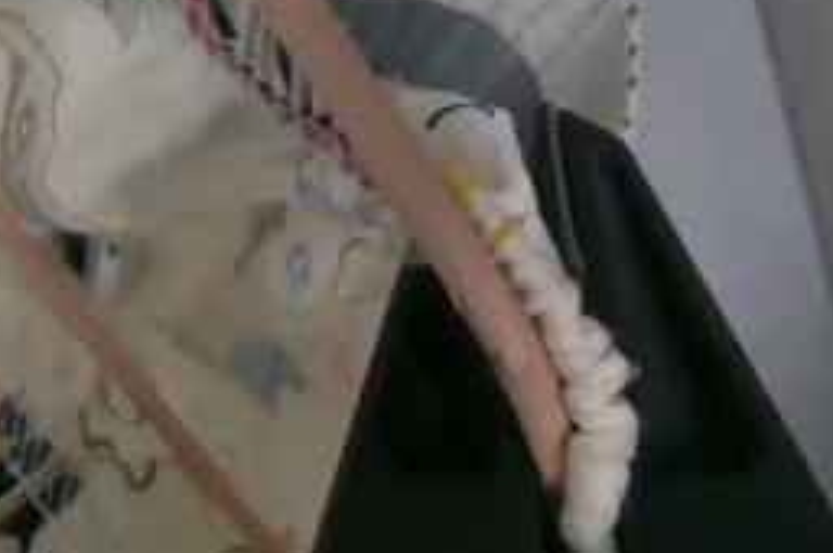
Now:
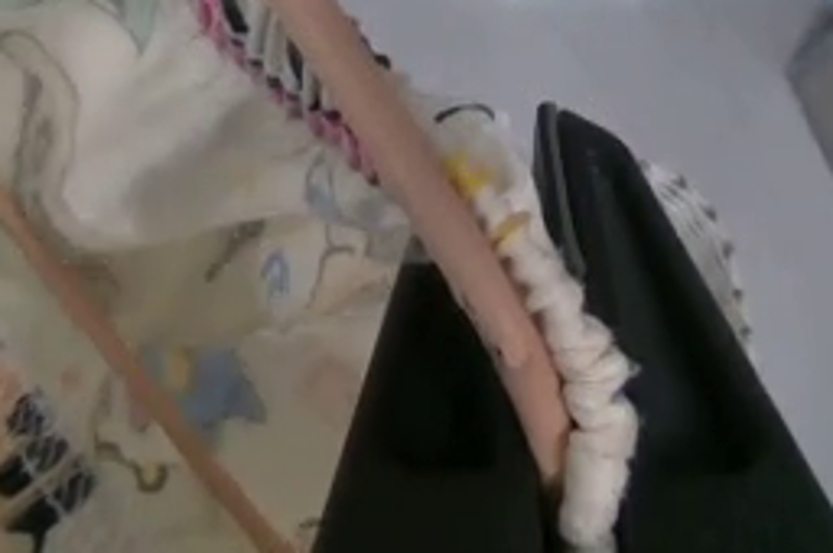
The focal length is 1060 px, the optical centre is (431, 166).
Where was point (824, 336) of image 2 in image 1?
[731, 197]
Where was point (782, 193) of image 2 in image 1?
[718, 63]
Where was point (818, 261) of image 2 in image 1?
[739, 131]
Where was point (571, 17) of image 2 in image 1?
out of view
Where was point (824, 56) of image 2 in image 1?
out of view
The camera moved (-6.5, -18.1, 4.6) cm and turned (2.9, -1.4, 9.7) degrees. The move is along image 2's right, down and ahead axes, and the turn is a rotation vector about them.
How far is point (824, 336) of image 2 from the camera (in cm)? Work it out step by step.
Match in image 1: (731, 197)
Lens distortion: small
With the camera's turn undone = (731, 197) rotated by (-2.9, 1.4, -9.7) degrees = (765, 197)
Disparity in y = 197 - 336 = -139 px
Pixels from centre = 197 - 166 = 31 px
Depth = (focal length · move down - pixels from centre · move ahead) / disparity = (1060 · (-18.1) - 31 · 4.6) / (-139) = (-19186 - 142.6) / (-139) = -19328.6 / (-139) = 139.1 cm
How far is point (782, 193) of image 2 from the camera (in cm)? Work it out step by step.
Match in image 1: (718, 63)
Lens distortion: small
With the camera's turn undone = (718, 63) rotated by (-2.9, 1.4, -9.7) degrees = (727, 67)
Disparity in y = 67 - 193 = -126 px
Pixels from centre = 67 - 166 = -99 px
Depth = (focal length · move down - pixels from centre · move ahead) / disparity = (1060 · (-18.1) - (-99) · 4.6) / (-126) = (-19186 - (-455.4)) / (-126) = -18730.6 / (-126) = 148.7 cm
